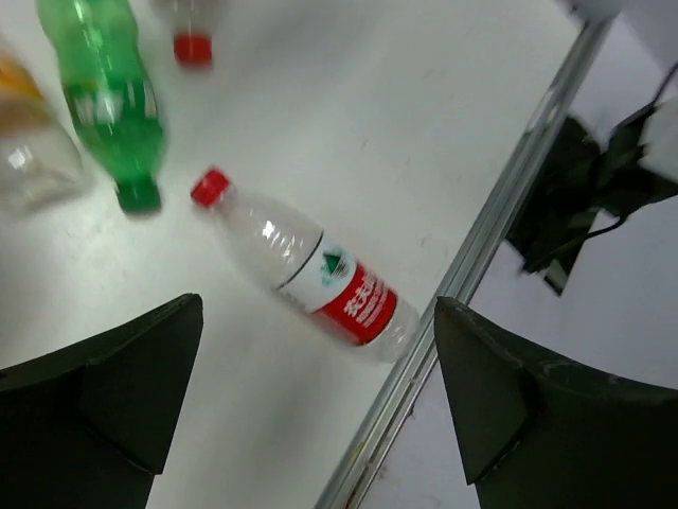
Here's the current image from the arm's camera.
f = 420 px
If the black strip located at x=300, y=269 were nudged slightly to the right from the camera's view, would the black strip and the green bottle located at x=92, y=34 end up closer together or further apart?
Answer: further apart
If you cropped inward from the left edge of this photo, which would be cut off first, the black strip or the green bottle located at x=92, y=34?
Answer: the green bottle
